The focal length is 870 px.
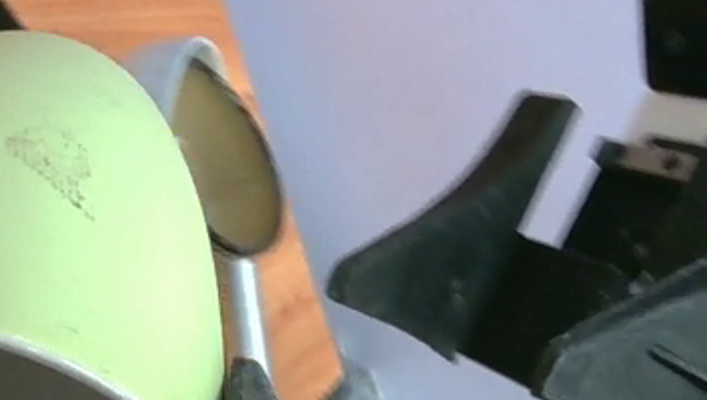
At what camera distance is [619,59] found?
0.734 metres

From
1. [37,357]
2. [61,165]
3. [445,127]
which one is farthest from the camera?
[445,127]

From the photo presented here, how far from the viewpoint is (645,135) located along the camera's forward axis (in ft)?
1.069

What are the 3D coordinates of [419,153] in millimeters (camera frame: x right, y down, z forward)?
(54, -40, 787)

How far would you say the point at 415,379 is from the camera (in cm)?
83.4

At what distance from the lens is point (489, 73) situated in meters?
0.760

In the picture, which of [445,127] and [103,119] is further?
[445,127]

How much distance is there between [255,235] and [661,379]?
0.786ft

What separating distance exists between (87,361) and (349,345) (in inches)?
29.91

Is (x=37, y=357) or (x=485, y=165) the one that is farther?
(x=485, y=165)

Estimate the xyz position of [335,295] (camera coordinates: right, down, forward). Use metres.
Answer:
(-0.007, 0.029, 0.267)

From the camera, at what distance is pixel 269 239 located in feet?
1.460

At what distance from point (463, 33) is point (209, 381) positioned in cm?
67.5

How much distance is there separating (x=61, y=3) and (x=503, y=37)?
1.259 feet

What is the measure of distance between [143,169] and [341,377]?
67.1cm

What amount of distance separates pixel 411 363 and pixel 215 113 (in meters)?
0.434

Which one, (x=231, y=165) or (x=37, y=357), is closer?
(x=37, y=357)

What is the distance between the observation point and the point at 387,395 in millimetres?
845

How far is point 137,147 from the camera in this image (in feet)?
0.438

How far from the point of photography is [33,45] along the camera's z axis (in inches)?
5.53

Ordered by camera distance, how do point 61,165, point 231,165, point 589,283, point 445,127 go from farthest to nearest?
point 445,127 > point 231,165 > point 589,283 > point 61,165

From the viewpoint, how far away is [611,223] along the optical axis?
0.324 m

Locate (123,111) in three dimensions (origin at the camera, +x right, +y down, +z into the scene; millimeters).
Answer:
(-38, -15, 139)
